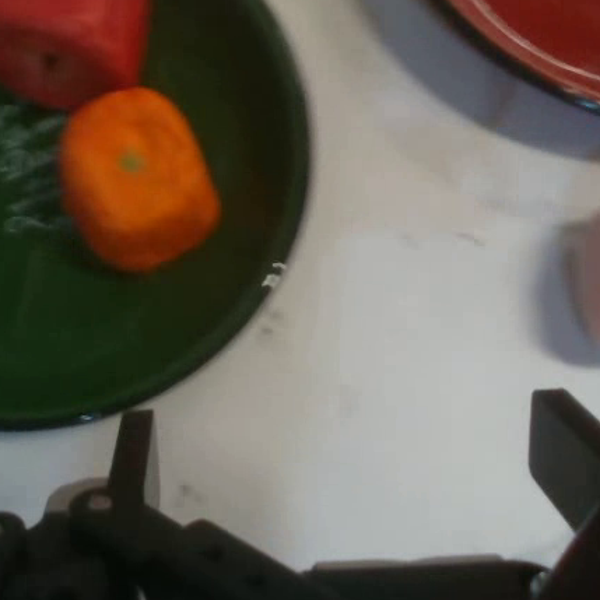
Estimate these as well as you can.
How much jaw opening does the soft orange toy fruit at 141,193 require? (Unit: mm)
My estimate is 53 mm.
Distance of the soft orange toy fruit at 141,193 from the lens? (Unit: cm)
Roughly 30.3 cm from the viewpoint.
